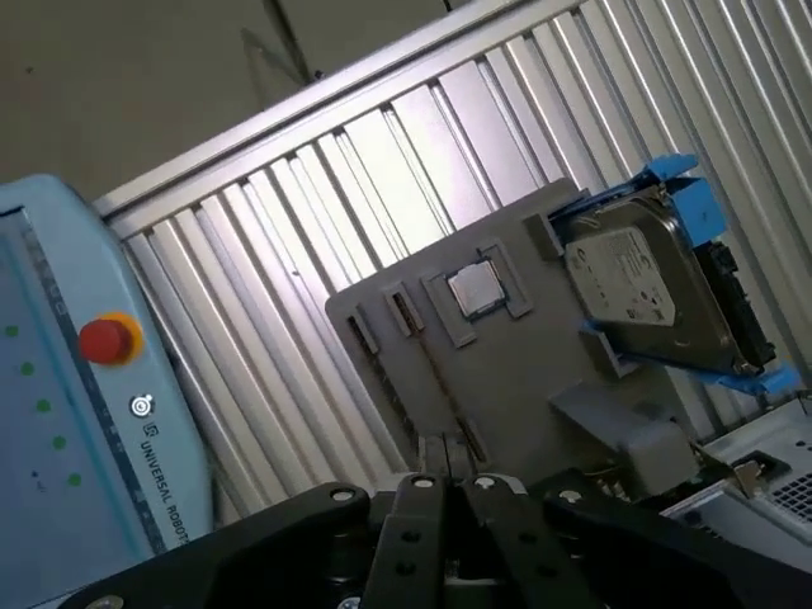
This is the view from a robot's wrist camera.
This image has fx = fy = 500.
Confirm or deny: the square chip seen at <477, 291> is wider than 0.044 m.
no
Compare the depth of the hard drive seen at <640, 286> and the grey tray seen at <506, 381>; which is closer to the camera?
the hard drive
Based on this photo, what's the distance between the square chip seen at <477, 291> and the grey tray seen at <506, 381> in m? No need to be exact.
0.07 m
